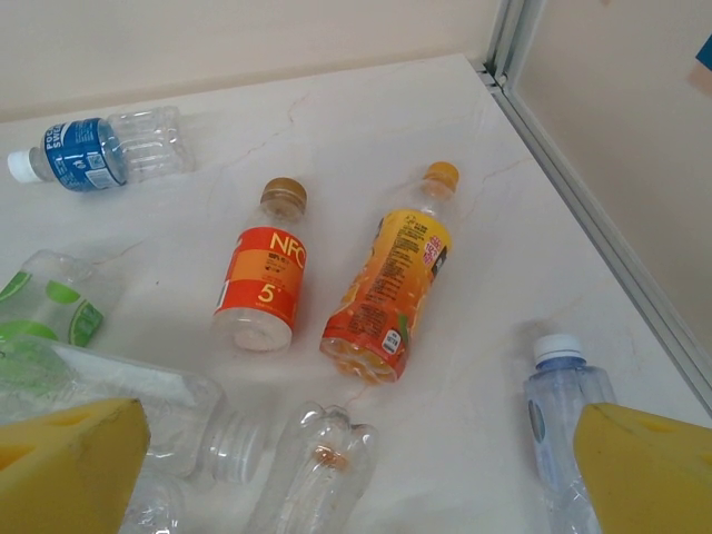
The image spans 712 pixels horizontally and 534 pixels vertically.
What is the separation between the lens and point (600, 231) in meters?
0.461

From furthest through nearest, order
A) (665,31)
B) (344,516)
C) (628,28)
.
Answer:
1. (628,28)
2. (665,31)
3. (344,516)

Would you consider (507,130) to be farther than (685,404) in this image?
Yes

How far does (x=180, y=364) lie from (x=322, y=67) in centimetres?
40.0

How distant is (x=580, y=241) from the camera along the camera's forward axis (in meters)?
0.406

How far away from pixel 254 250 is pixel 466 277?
7.25 inches

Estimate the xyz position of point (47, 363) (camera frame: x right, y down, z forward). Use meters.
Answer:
(-0.191, 0.060, 0.270)

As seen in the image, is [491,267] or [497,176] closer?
[491,267]

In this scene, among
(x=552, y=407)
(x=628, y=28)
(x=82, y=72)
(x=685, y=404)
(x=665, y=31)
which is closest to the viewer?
(x=552, y=407)

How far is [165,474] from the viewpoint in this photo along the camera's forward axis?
0.237 meters

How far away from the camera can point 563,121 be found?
1.715 feet

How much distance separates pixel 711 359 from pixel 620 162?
205 mm

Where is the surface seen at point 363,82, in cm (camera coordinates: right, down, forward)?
(1.2, -22.7, 53.7)

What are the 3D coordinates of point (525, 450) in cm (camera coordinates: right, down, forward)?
(12.2, 13.0, 30.7)

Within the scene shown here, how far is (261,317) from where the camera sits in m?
0.301

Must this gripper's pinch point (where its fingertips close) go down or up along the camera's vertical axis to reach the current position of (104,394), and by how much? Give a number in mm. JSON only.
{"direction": "down", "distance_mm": 44}

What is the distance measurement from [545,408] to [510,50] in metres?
0.471

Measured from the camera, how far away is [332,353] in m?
0.311

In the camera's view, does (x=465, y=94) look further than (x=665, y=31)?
Yes

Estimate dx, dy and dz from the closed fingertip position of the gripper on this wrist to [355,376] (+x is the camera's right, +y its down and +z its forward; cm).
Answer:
(0.0, 5.0, 24.0)

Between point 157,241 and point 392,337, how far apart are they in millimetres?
247

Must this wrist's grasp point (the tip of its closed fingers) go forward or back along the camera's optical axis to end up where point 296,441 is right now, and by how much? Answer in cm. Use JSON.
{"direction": "forward", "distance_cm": 17.6}

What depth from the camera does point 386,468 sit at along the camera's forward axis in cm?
30.1

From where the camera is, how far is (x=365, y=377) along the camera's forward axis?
319 millimetres

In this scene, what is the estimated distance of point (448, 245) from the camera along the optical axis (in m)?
0.352

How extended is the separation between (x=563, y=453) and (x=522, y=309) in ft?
0.408

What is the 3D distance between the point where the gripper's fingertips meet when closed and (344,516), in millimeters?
200
